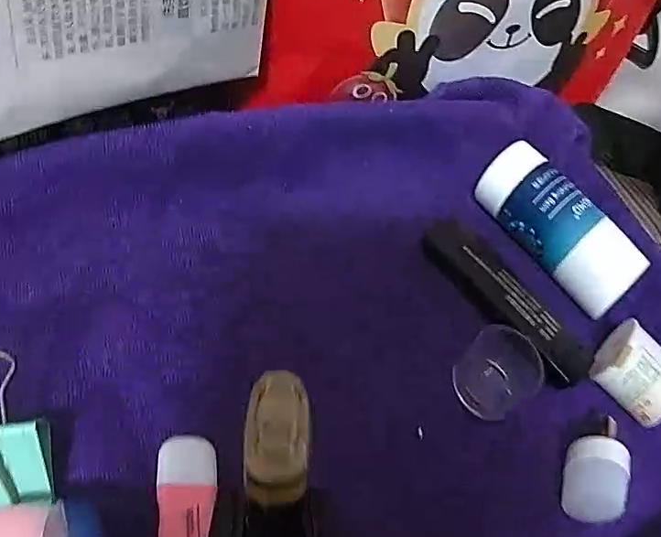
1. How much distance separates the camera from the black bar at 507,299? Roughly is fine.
20 centimeters
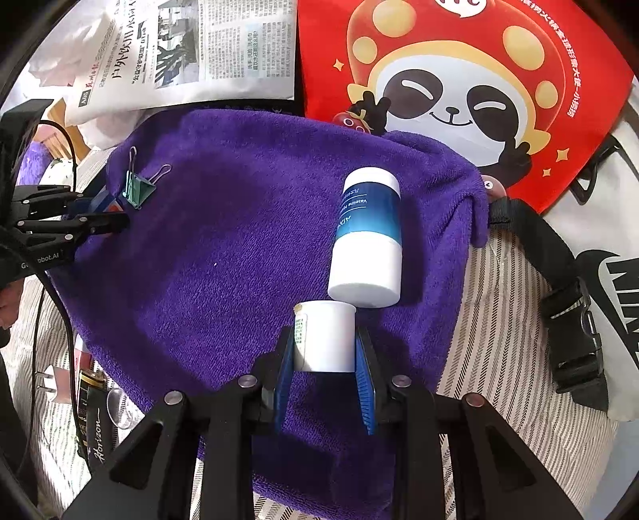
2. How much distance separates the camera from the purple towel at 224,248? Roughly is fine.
15 centimeters
